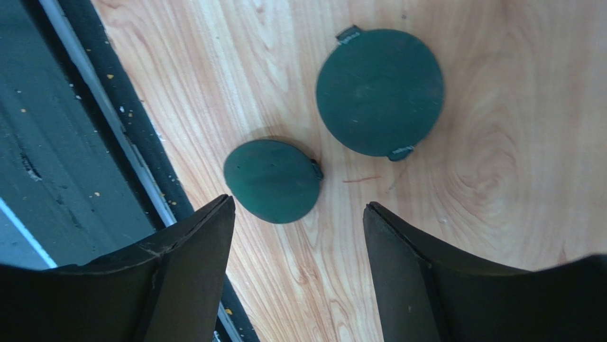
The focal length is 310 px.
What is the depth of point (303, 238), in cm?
18.7
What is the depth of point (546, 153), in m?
0.131
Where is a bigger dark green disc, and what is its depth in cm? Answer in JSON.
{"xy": [380, 91], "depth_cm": 12.8}
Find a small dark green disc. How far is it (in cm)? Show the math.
Location: (272, 180)
Edge pixels: (232, 150), (312, 208)
Apparent size = √((312 - 232)² + (208 - 150)²) = 99 px
Physical size ≈ 5.1 cm
Depth = focal length × physical size / apparent size = 310 × 5.1 / 99 = 16.0 cm
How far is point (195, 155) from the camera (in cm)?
17.5
